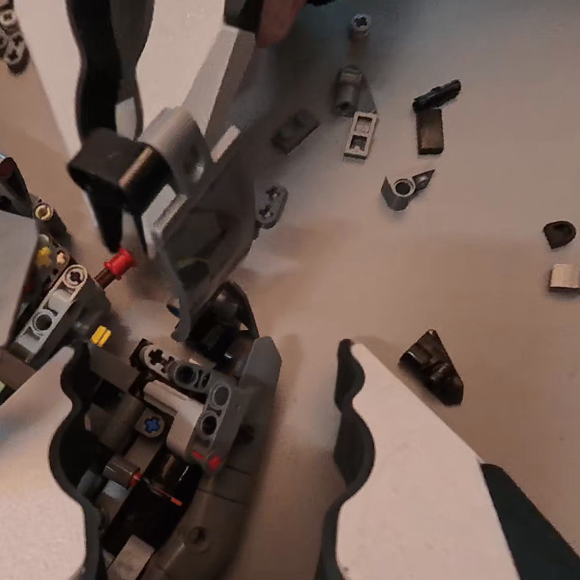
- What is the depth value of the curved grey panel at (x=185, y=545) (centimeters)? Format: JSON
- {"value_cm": 11.8}
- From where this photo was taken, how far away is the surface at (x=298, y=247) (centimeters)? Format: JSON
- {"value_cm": 18.4}
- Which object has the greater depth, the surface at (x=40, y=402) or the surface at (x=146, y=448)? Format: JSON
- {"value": "surface at (x=146, y=448)"}
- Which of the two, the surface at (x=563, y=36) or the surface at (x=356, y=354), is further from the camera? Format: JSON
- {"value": "surface at (x=563, y=36)"}
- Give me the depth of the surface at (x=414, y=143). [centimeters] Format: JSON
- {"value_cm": 20.3}
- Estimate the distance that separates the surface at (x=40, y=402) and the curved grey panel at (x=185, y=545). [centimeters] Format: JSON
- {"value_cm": 5.4}
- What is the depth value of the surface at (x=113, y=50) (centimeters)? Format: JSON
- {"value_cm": 14.8}
